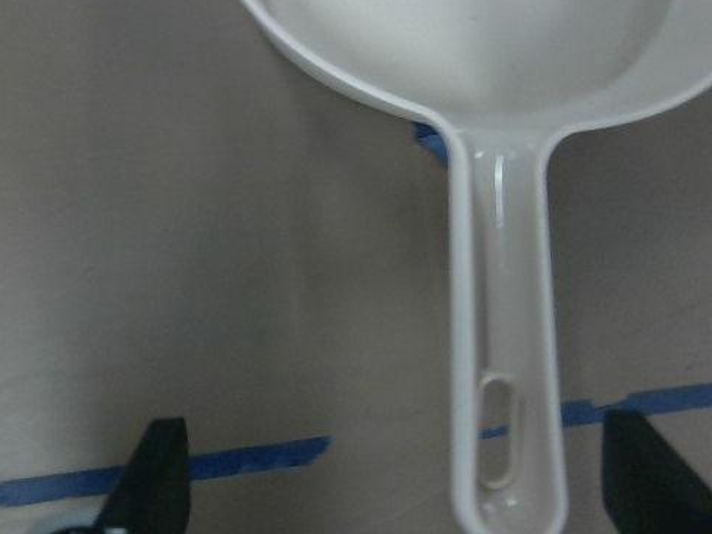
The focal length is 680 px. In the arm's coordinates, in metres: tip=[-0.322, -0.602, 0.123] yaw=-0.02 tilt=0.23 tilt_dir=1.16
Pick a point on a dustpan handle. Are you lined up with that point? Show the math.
Dustpan handle: at (501, 269)
Spot straight below the gripper: (348, 354)
Error right in the picture: about 0.042 m
Error up in the picture: about 0.035 m
Picture right, in the arm's axes = (cos(yaw), sin(yaw)) = (cos(-0.02), sin(-0.02)) = (1.000, -0.020)
Picture up, in the arm's axes = (-sin(yaw), cos(yaw)) = (0.020, 1.000)
Move = error right * picture right + error up * picture up = 0.042 * (1.000, -0.020) + 0.035 * (0.020, 1.000) = (0.043, 0.034) m
New position = tip + move = (-0.322, -0.602) + (0.043, 0.034) = (-0.279, -0.568) m
Length of the move = sqrt(0.043^2 + 0.034^2) = 0.055 m
Lined up (within 0.02 m)? 0.055 >= 0.02, so no
